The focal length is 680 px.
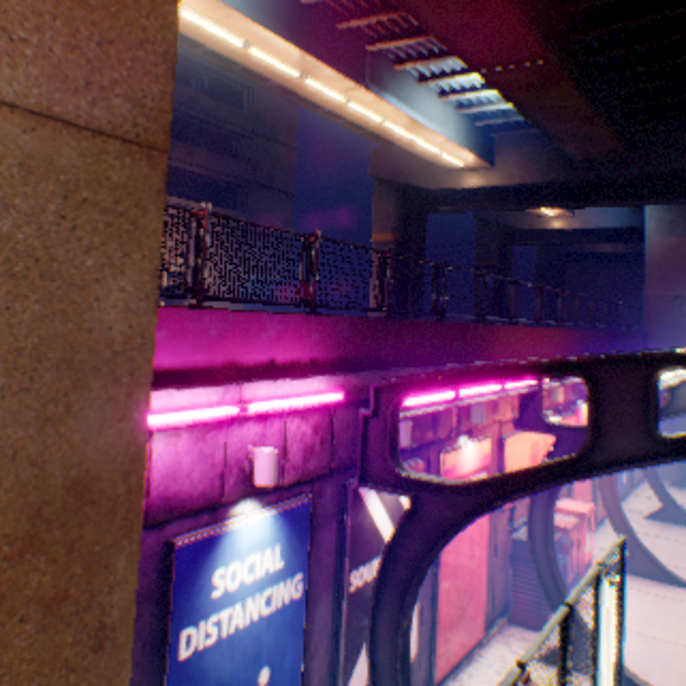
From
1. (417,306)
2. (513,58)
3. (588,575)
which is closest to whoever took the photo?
(588,575)

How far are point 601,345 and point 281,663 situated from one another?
20638mm

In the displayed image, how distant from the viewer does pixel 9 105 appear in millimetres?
1239

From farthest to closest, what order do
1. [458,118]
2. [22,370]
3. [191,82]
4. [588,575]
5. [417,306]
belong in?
[191,82]
[417,306]
[458,118]
[588,575]
[22,370]

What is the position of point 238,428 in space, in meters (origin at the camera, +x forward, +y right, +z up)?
(8.51, -1.30, -1.00)

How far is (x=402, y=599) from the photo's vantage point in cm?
961

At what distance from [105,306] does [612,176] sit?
2835 cm

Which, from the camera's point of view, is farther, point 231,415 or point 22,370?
point 231,415

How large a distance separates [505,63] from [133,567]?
59.0ft

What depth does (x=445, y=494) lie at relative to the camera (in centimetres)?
927

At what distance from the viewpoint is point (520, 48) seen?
16137 millimetres

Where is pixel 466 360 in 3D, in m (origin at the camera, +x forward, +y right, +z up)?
(14.99, 2.63, -0.29)

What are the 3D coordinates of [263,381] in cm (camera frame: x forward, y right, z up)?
(861, -100, -44)

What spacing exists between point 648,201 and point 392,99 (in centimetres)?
1294

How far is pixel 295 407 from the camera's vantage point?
9244 mm

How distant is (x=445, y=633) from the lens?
1433cm

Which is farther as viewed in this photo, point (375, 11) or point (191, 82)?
point (191, 82)

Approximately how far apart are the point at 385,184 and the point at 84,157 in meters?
32.1

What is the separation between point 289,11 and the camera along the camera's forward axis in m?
16.3

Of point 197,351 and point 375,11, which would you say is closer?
point 197,351

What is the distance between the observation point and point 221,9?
14.5 meters

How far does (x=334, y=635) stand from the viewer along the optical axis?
10.9m

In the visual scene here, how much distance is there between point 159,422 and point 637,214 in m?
38.1
